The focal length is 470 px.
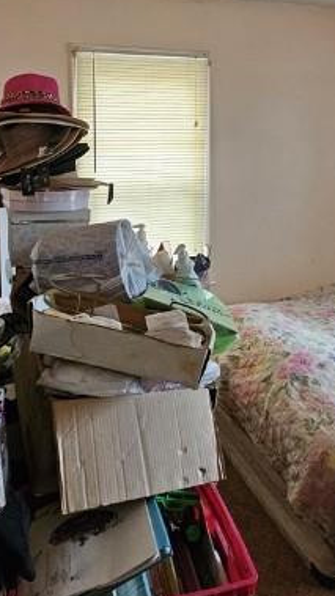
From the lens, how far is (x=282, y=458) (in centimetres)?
191

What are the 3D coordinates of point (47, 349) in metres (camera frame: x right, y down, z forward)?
(-0.23, 0.09, 0.95)

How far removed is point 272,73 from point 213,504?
8.31 ft

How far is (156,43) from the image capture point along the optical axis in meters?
2.48

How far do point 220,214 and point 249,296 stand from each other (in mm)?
599

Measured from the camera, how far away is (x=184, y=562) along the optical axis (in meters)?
1.07

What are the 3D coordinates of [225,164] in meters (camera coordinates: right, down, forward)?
(0.37, -0.85, 2.84)

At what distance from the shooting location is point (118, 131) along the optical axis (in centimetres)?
258

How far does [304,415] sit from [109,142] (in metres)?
1.71

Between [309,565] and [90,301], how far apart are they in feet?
4.55

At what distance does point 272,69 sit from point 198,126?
627mm

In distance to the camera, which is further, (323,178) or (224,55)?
(323,178)

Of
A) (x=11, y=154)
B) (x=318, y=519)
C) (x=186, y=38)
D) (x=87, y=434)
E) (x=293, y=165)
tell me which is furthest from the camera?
(x=293, y=165)

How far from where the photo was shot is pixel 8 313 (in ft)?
4.18

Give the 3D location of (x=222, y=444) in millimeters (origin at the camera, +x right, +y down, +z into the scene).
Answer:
(269, 676, 2484)

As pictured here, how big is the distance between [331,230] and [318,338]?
3.42ft

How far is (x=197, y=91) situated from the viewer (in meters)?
2.66

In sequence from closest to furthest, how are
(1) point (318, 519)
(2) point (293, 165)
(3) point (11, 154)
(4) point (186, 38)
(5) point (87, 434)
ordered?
(5) point (87, 434) → (3) point (11, 154) → (1) point (318, 519) → (4) point (186, 38) → (2) point (293, 165)

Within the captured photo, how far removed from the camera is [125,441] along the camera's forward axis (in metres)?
0.97

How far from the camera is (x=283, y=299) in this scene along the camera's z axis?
324 cm

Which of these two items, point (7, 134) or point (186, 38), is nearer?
point (7, 134)

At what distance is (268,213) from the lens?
305cm

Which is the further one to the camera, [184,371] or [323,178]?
[323,178]
